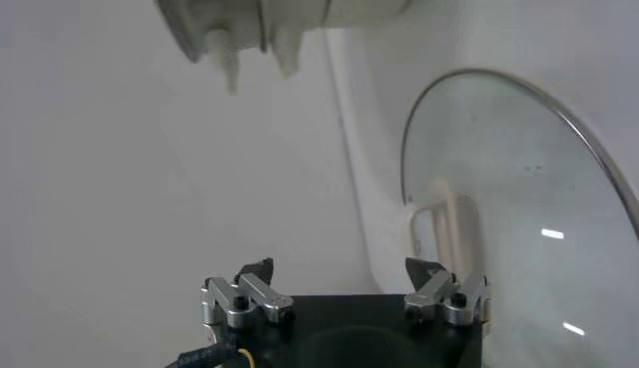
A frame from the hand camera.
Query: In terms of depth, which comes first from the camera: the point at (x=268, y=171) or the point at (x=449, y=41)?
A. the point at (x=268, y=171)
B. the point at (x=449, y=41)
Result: B
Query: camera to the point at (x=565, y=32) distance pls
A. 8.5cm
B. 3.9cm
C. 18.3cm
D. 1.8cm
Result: C
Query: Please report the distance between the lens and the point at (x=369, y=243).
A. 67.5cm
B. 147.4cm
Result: A
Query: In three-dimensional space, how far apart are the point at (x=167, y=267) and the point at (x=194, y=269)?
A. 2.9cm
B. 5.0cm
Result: B
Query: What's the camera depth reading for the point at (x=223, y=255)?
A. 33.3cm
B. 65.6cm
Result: B
